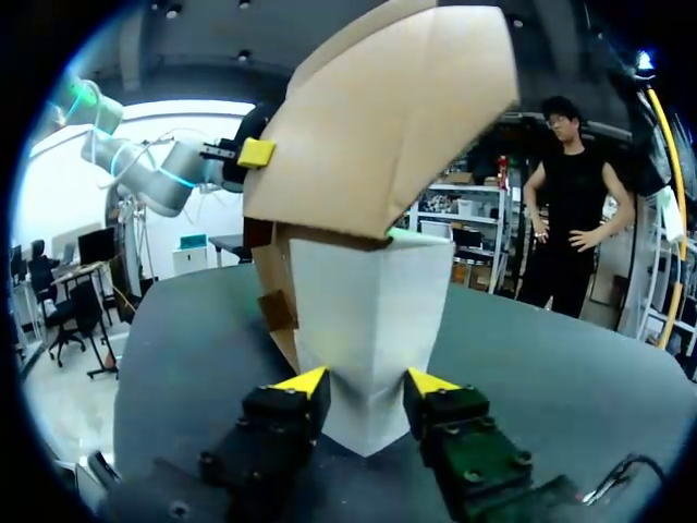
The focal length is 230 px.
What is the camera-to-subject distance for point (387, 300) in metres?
0.09

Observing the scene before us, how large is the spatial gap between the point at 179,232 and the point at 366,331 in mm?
3067

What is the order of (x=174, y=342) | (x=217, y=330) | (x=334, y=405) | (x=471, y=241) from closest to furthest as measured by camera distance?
1. (x=334, y=405)
2. (x=174, y=342)
3. (x=217, y=330)
4. (x=471, y=241)

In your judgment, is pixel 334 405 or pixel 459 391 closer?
pixel 459 391

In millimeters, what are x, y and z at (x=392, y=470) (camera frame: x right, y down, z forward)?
(18, 123, 109)

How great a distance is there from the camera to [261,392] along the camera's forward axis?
8.1 centimetres

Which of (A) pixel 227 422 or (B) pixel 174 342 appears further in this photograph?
(B) pixel 174 342

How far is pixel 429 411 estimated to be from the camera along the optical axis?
0.251 feet

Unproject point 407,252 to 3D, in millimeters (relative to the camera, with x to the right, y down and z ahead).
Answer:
(17, -11, 89)

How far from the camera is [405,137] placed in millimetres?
69

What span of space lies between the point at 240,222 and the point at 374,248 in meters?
3.16

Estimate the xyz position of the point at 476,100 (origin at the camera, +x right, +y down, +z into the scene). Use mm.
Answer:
(40, -63, 55)

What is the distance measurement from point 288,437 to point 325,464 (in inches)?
3.26

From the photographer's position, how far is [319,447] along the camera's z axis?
0.12 m

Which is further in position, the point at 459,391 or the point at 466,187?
the point at 466,187

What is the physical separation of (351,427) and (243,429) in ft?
0.25

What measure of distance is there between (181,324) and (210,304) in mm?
86

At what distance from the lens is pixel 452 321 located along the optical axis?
347mm

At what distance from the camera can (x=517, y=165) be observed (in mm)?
2175

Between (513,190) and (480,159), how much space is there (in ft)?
1.92

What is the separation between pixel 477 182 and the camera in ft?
7.27

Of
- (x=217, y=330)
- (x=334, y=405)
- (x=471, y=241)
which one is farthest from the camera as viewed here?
(x=471, y=241)

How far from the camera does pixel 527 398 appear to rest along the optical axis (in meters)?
0.16
